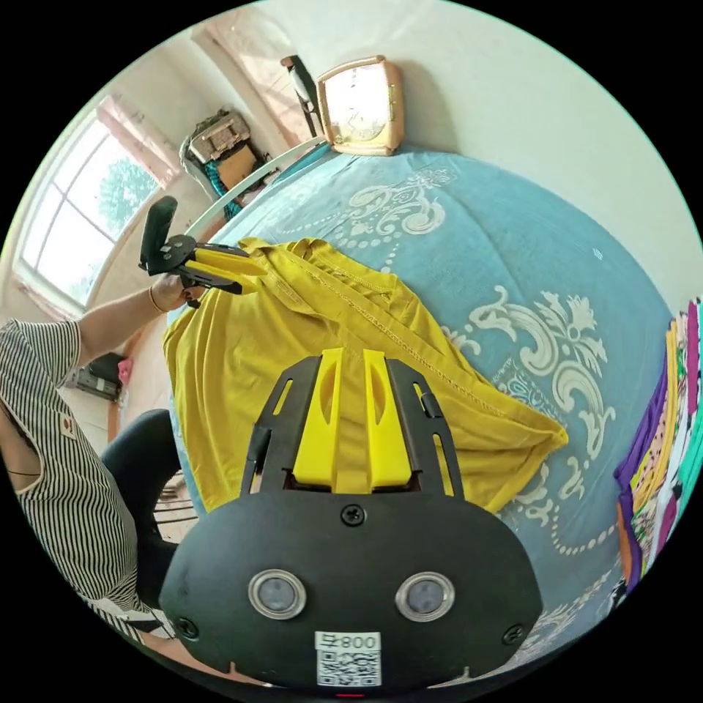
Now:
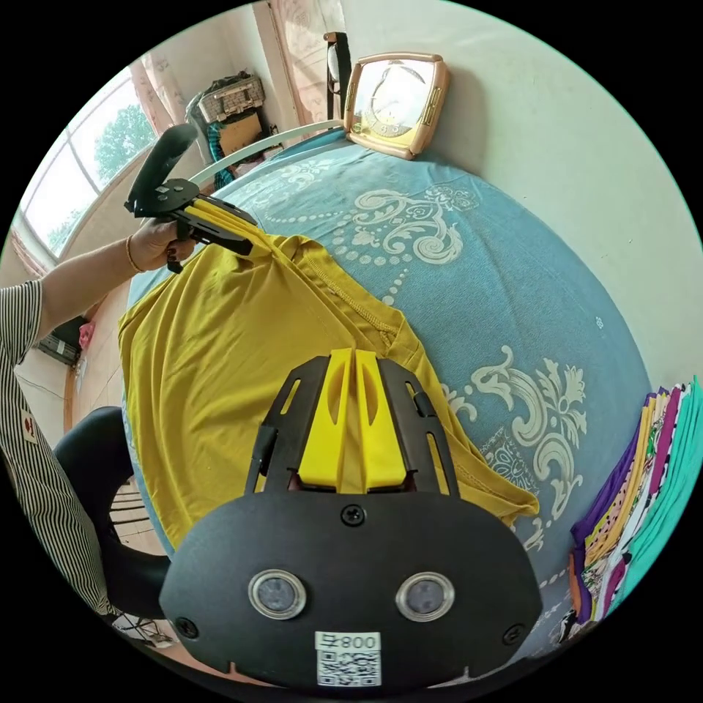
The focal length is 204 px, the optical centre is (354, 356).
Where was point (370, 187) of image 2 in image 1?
[360, 187]
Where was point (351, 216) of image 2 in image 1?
[347, 214]
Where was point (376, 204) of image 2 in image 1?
[366, 200]
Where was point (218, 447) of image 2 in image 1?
[255, 412]
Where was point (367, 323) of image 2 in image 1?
[369, 290]
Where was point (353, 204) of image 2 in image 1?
[347, 205]
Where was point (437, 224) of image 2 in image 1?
[420, 202]
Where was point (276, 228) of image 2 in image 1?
[288, 238]
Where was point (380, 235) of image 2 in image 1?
[373, 223]
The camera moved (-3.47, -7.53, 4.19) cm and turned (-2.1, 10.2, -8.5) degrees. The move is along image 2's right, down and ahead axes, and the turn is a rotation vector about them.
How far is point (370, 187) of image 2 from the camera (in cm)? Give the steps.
In image 1: (360, 187)
Lens distortion: too large to triangulate
Depth by eye ≈ 42.6 cm
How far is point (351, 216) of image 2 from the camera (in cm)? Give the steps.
In image 1: (347, 214)
Lens distortion: too large to triangulate
Depth by eye ≈ 38.8 cm
